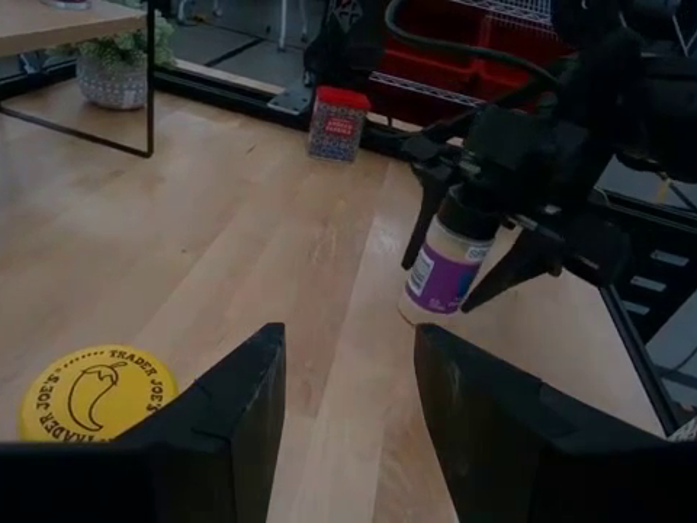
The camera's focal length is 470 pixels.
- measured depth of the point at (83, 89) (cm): 58
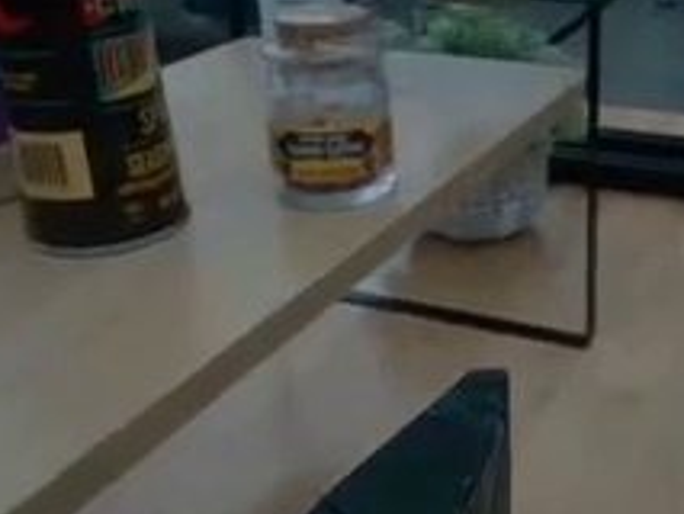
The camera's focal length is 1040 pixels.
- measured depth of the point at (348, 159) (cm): 34
